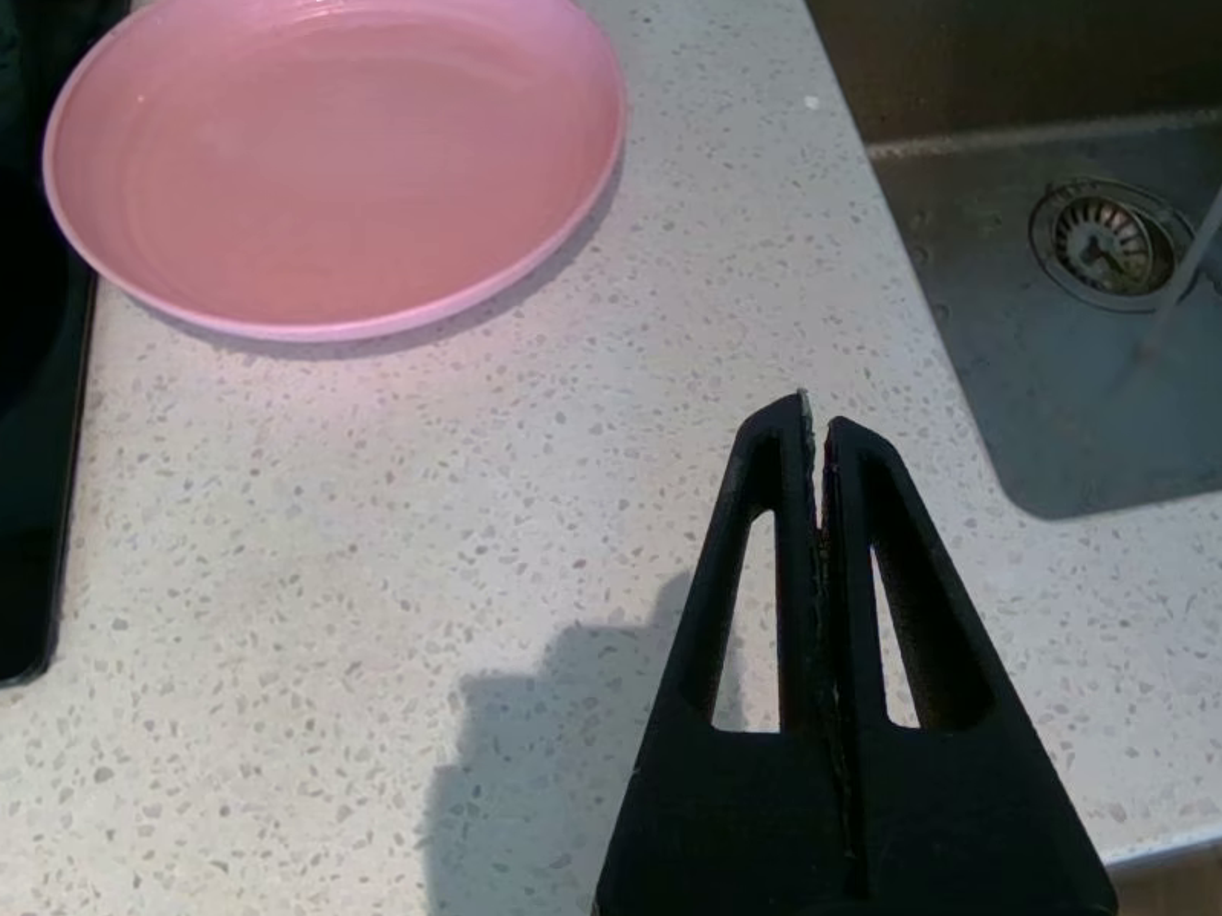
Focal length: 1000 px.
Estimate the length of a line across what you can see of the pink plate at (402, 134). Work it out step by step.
Actual span ≈ 18.9 cm
Edge pixels: (44, 174), (625, 110)
Apparent span = sqrt((625 - 44)^2 + (174 - 110)^2) = 585 px
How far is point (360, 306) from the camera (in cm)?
31.5
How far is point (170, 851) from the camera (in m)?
0.243
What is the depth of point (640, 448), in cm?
30.3
